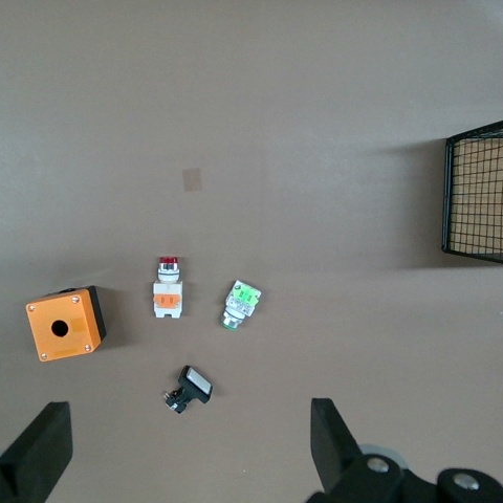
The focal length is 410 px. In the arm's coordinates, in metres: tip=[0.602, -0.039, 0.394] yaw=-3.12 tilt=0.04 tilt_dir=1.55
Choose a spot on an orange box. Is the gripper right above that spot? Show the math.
Orange box: at (65, 319)
Where the gripper would land: (212, 264)
Error right in the image ≈ -0.185 m
Error up in the image ≈ -0.056 m
Image right, in the arm's axes = (cos(yaw), sin(yaw)) = (cos(-3.12), sin(-3.12)) = (-1.000, -0.022)
Image up, in the arm's axes = (-sin(yaw), cos(yaw)) = (0.022, -1.000)
Move = error right × image right + error up × image up = -0.185 × (-1.000, -0.022) + (-0.056) × (0.022, -1.000) = (0.184, 0.060) m
Target = tip + move = (0.602, -0.039) + (0.184, 0.060) = (0.786, 0.021) m
Distance to move = √(0.184² + 0.060²) = 0.194 m
Lined up (within 0.02 m)? 0.194 ≥ 0.02, so no
